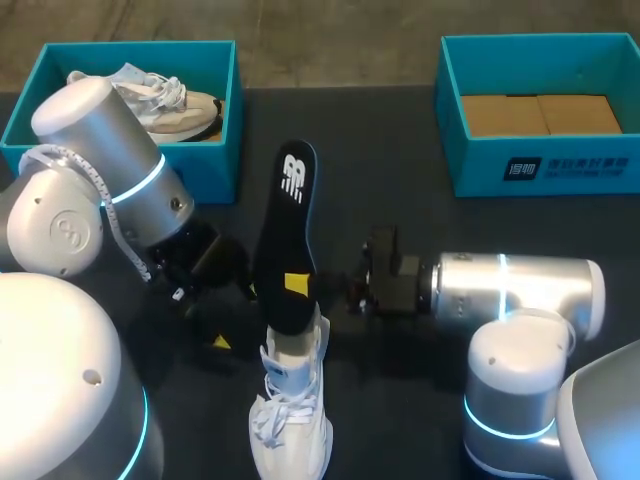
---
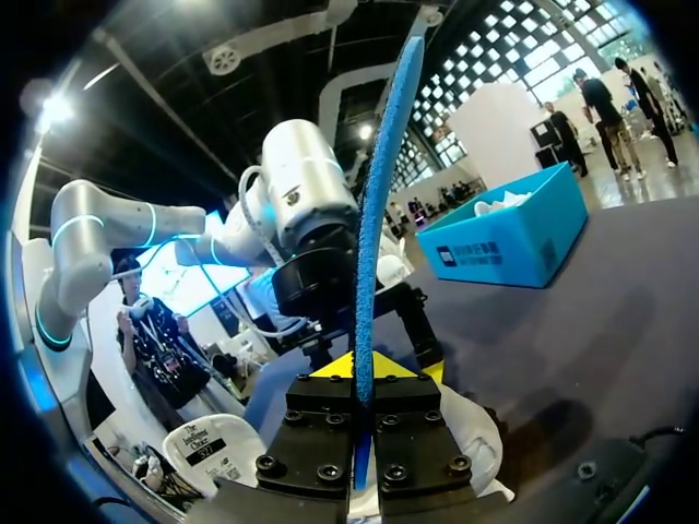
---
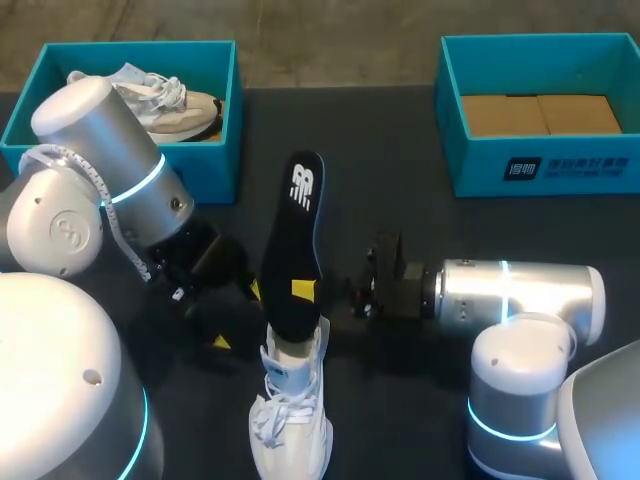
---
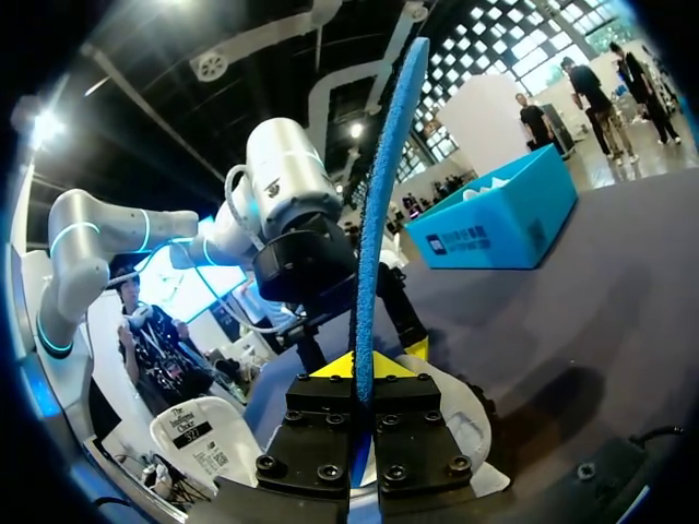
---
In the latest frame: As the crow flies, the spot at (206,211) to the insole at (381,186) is 722 centimeters.
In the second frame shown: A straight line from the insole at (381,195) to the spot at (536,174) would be 60 centimeters long.
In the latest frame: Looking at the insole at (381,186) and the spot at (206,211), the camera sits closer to the insole at (381,186).
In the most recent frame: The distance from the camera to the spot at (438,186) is 678 centimeters.
